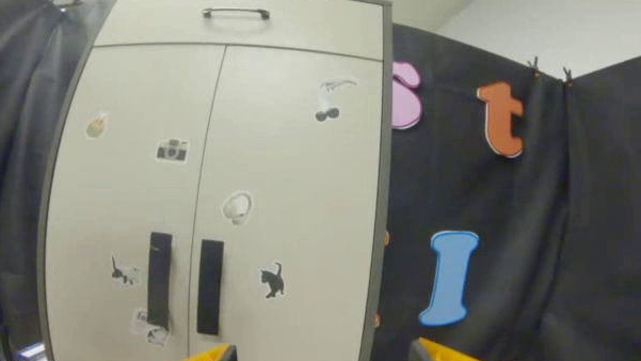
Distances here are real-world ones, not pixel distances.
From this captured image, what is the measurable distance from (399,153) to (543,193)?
506 millimetres

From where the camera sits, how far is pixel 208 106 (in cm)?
46.6

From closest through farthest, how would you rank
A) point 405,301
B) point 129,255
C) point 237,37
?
1. point 129,255
2. point 237,37
3. point 405,301

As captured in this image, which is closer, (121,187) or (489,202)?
(121,187)

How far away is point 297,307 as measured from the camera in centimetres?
43.0

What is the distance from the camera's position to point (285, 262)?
0.44 meters

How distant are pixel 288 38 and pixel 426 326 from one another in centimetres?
87.1

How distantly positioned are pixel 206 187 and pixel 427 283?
2.236 feet

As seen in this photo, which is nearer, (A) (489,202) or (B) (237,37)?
(B) (237,37)

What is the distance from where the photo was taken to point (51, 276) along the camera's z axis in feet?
1.25

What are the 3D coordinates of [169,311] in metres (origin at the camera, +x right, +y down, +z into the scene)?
(-0.206, 0.197, 0.398)

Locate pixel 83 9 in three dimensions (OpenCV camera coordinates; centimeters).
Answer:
(-80.0, -69.0, 81.8)

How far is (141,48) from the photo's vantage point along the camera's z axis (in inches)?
18.72

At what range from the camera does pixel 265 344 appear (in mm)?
414

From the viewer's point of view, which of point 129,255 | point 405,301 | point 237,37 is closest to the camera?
point 129,255

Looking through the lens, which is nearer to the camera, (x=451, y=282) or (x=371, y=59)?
(x=371, y=59)

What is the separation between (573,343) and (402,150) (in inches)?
34.56

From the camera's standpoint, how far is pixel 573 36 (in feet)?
3.55

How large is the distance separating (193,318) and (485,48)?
2080 millimetres

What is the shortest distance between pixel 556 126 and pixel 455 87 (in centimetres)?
41.0

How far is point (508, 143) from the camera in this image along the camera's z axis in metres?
0.94

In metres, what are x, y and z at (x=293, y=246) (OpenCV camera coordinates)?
(-0.036, 0.099, 0.446)

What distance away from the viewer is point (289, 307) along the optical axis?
0.43m
